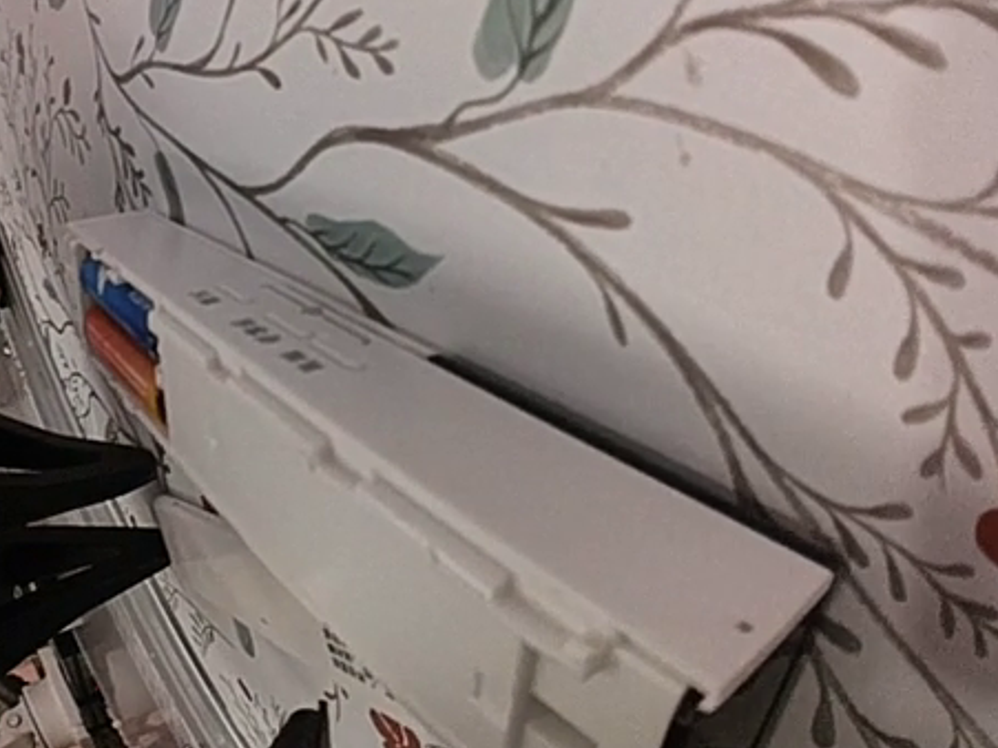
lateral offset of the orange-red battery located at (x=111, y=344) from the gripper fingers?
5.9 centimeters to the left
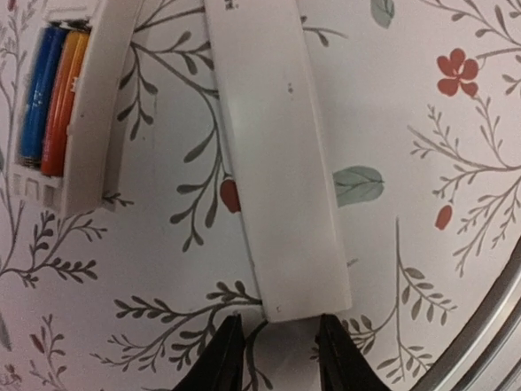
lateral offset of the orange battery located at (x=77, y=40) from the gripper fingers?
6.0 centimeters to the left
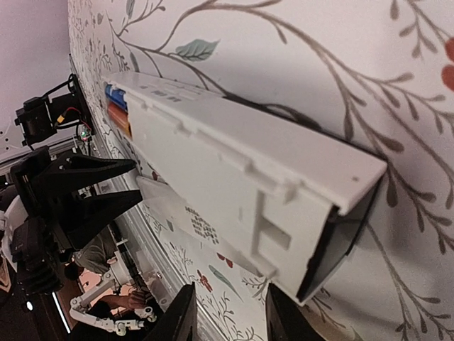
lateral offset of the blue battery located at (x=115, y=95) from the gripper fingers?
5.7 centimeters to the left
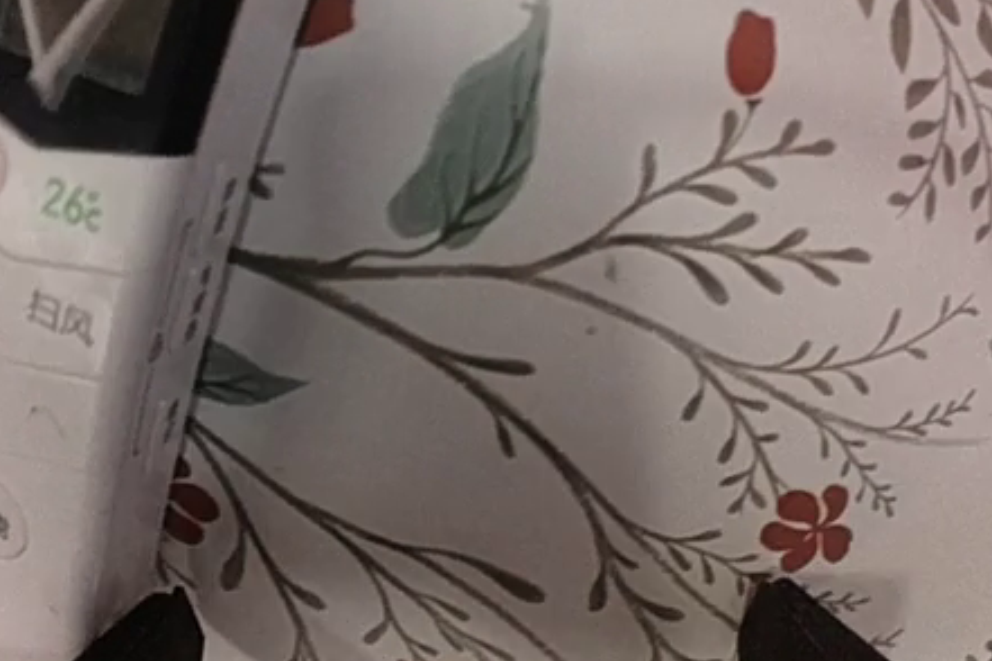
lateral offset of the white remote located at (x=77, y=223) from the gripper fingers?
3.5 centimeters to the left
